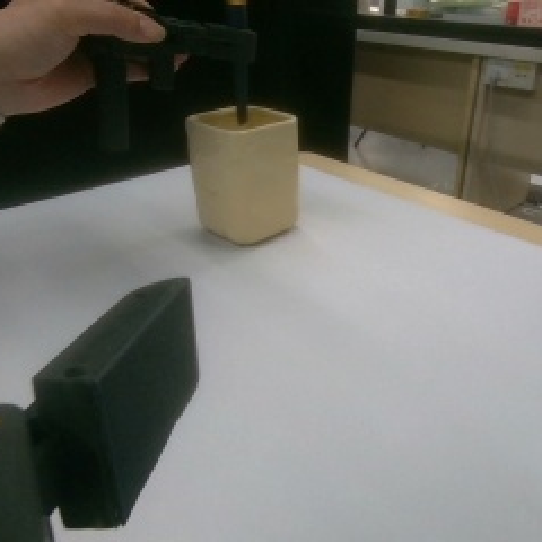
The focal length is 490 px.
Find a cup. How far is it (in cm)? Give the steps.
Pixel: (245, 168)
Edge pixels: (241, 125), (250, 243)
Apparent span = √((250 - 241)² + (243 - 125)²) = 118 px
Actual span ≈ 10.5 cm
Distance from the camera = focal length · actual span / apparent span = 490 · 10.5 / 118 = 43.6 cm
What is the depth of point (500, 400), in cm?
29.5
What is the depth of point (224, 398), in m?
0.291
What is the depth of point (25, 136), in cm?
64.9
